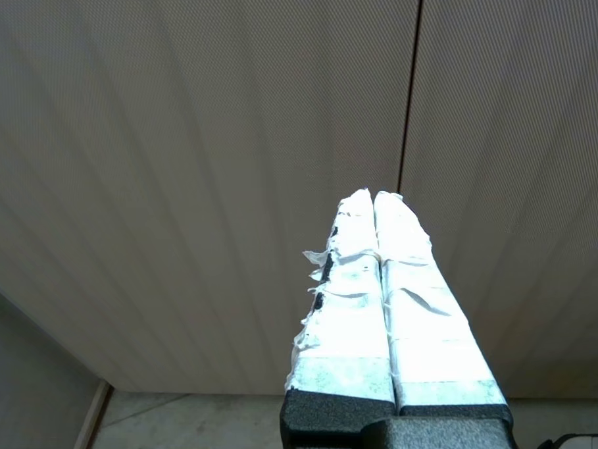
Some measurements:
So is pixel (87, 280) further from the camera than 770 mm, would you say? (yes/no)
no
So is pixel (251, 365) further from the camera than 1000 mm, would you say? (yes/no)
no
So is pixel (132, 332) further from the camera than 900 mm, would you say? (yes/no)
no
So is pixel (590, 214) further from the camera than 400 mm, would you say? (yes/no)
no
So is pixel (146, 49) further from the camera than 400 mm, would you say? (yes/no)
no
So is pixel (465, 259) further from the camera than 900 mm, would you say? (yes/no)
no
